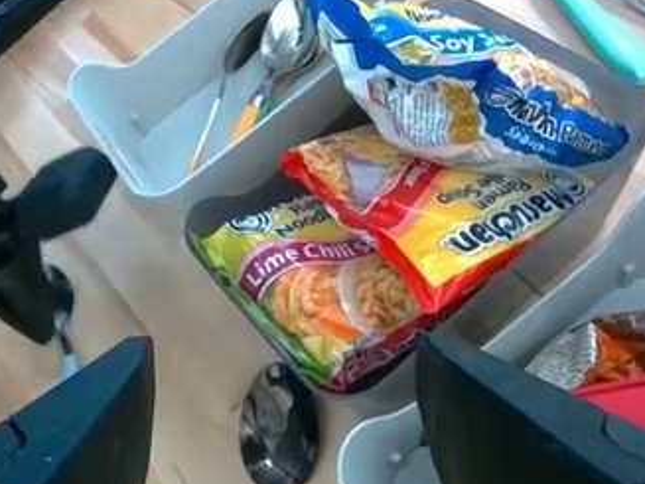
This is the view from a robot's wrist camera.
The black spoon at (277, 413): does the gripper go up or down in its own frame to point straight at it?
down
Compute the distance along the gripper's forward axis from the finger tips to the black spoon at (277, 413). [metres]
0.182 m
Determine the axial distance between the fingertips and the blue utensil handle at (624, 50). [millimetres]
283 mm
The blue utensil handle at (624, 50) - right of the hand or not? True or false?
true
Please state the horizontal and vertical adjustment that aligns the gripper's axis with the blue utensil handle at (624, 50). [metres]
right 0.210 m, up 0.039 m
